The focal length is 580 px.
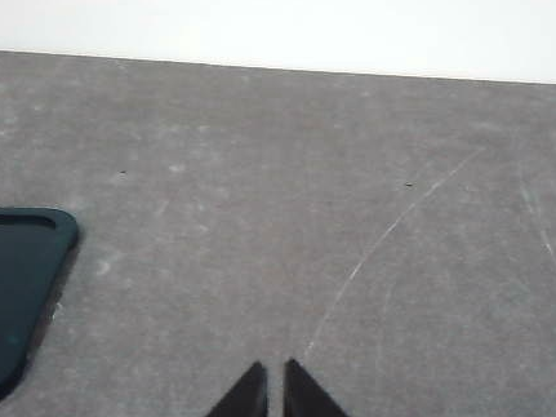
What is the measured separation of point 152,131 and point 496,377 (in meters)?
0.354

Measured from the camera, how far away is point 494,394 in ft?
0.919

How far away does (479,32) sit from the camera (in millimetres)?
686

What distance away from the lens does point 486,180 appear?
0.488 m

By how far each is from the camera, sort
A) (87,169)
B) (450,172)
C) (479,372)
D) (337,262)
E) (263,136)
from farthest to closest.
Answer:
(263,136) > (450,172) > (87,169) > (337,262) > (479,372)

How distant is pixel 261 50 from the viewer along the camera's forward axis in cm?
69.2

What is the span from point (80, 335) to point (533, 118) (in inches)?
20.75

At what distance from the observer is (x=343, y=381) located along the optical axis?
0.915 ft

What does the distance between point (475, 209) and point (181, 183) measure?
0.222 meters

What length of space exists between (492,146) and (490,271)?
0.215 m

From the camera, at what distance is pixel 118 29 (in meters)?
0.675

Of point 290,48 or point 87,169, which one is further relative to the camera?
point 290,48

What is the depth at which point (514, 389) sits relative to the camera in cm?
28.4

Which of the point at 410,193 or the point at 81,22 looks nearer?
the point at 410,193

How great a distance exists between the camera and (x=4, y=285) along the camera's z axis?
12.36 inches

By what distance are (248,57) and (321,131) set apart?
0.632ft

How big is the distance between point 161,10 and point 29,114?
0.216m

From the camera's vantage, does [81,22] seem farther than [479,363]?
Yes

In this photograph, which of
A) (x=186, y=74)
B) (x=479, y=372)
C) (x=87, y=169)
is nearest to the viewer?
(x=479, y=372)

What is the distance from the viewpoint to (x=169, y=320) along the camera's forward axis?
0.307 meters

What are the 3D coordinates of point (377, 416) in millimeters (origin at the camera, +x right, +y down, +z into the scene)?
(45, 95, 262)

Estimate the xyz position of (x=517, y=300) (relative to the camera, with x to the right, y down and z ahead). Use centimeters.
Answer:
(14.3, 5.5, 34.7)

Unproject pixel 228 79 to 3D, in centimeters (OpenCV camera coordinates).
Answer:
(-5.5, -14.4, 66.1)
